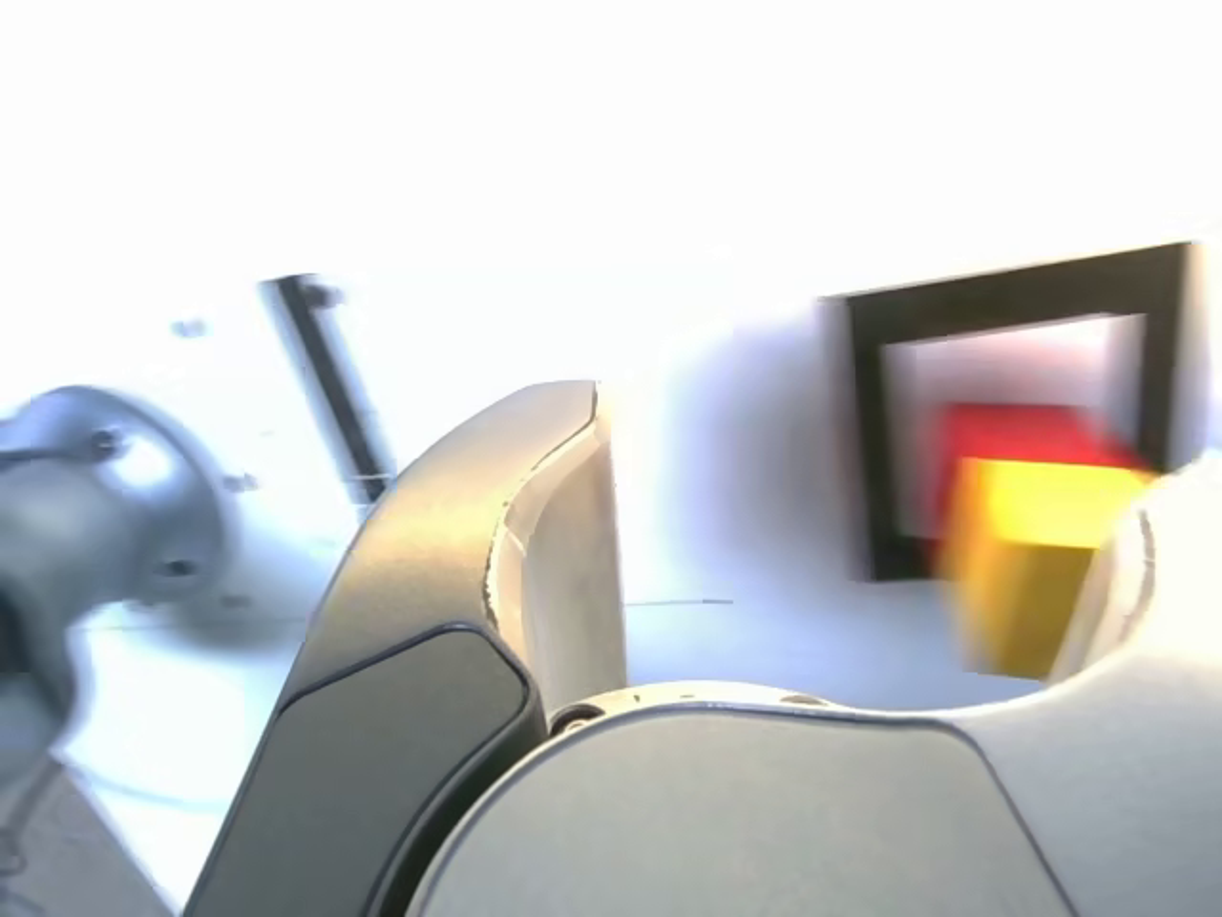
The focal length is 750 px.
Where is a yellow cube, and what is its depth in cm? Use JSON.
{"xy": [1028, 526], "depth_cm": 16.8}
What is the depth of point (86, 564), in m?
0.29
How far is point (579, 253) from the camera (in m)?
0.24
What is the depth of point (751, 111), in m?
0.21
